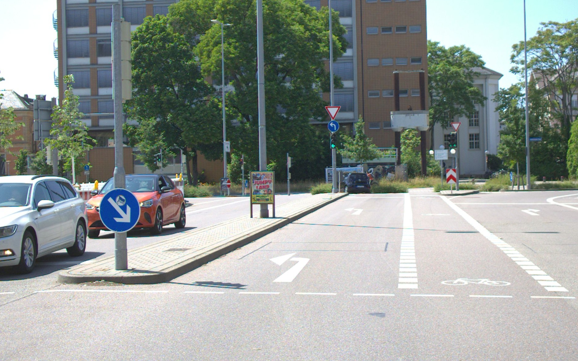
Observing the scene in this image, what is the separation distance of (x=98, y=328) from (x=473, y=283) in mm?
5700

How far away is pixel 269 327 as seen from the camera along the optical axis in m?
10.2

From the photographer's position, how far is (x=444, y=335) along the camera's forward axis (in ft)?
31.7

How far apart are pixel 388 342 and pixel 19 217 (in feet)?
26.4

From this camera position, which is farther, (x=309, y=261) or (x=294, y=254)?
(x=294, y=254)

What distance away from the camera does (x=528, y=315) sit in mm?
10931

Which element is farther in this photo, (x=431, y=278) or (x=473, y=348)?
(x=431, y=278)

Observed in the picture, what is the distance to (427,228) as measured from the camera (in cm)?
2603

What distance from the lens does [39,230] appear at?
15.9 meters

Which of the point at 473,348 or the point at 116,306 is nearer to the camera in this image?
the point at 473,348

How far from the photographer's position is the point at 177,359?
8.60m

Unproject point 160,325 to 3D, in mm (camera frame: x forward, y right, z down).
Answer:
(10260, -1254, 1407)

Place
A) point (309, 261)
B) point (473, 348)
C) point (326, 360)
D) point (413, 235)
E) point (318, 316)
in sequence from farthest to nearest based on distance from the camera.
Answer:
point (413, 235), point (309, 261), point (318, 316), point (473, 348), point (326, 360)

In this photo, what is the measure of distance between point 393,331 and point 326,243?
1104 cm

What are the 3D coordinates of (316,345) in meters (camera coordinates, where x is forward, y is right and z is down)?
(9.19, 0.24, 1.43)

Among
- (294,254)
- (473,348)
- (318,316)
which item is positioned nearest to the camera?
(473,348)

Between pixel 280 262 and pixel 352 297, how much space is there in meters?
4.62

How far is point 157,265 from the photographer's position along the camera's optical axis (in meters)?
15.1

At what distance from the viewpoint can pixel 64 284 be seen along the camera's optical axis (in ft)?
45.7

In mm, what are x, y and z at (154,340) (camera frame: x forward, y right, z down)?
(9494, -1220, 1435)

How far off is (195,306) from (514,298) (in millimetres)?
3735

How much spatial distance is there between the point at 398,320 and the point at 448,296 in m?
2.08

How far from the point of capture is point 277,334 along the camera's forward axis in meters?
9.77
